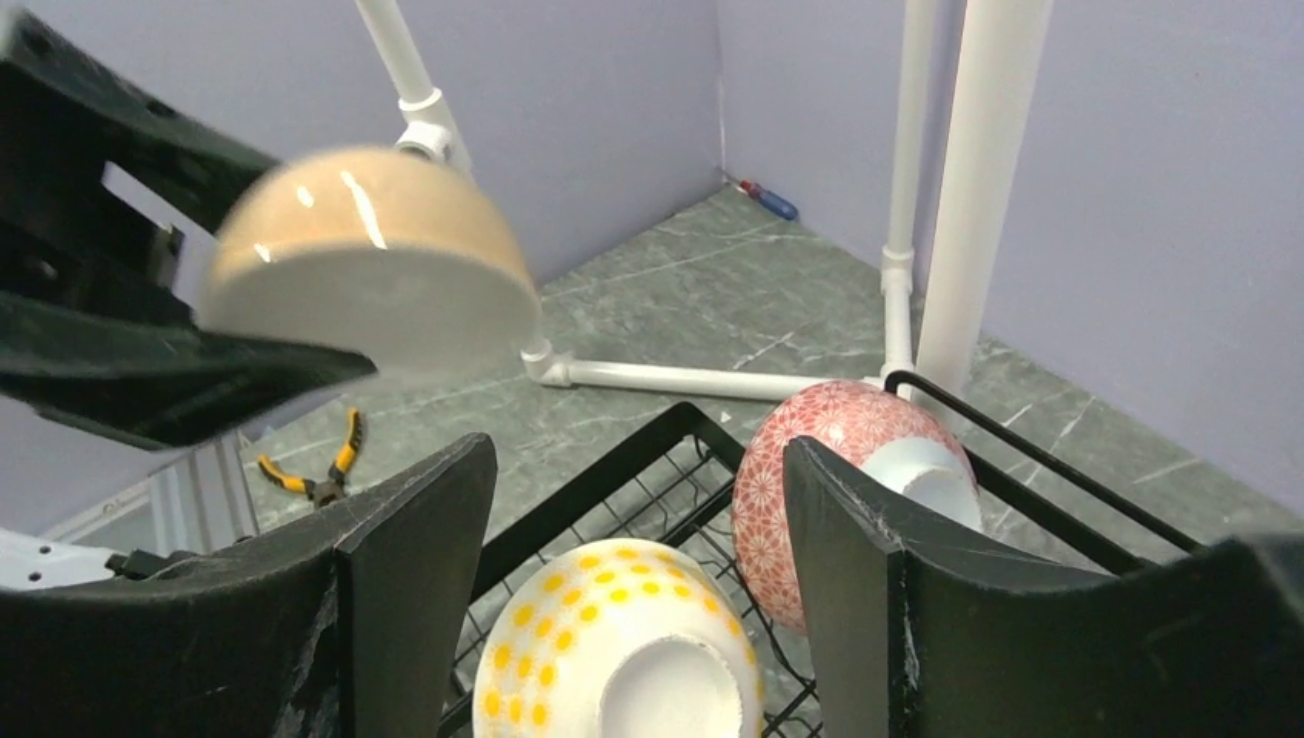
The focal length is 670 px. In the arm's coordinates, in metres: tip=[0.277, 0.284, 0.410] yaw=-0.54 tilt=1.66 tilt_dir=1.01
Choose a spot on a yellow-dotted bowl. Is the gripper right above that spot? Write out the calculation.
Yellow-dotted bowl: at (617, 660)
Where the gripper would land: (700, 660)
Offset right in the picture ≈ -0.026 m
Offset up in the picture ≈ -0.003 m
Picture right, in the arm's axes = (cos(yaw), sin(yaw)) = (cos(-0.54), sin(-0.54)) = (0.858, -0.514)
Picture up, in the arm's axes = (-sin(yaw), cos(yaw)) = (0.514, 0.858)
Move = offset right · picture right + offset up · picture up = -0.026 · (0.858, -0.514) + (-0.003) · (0.514, 0.858) = (-0.024, 0.011) m
New position = tip + move = (0.277, 0.284) + (-0.024, 0.011) = (0.253, 0.295) m
Distance to move = √((-0.024)² + 0.011²) = 0.026 m
Lined up (within 0.02 m)? 0.026 ≥ 0.02, so no
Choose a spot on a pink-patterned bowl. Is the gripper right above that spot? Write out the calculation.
Pink-patterned bowl: at (854, 415)
Where the gripper would land: (700, 660)
Offset right in the picture ≈ 0.068 m
Offset up in the picture ≈ 0.084 m
Picture right, in the arm's axes = (cos(yaw), sin(yaw)) = (cos(-0.54), sin(-0.54)) = (0.858, -0.514)
Picture up, in the arm's axes = (-sin(yaw), cos(yaw)) = (0.514, 0.858)
Move = offset right · picture right + offset up · picture up = 0.068 · (0.858, -0.514) + 0.084 · (0.514, 0.858) = (0.102, 0.037) m
New position = tip + move = (0.277, 0.284) + (0.102, 0.037) = (0.379, 0.321) m
Distance to move = √(0.102² + 0.037²) = 0.109 m
Lined up (within 0.02 m)? 0.109 ≥ 0.02, so no
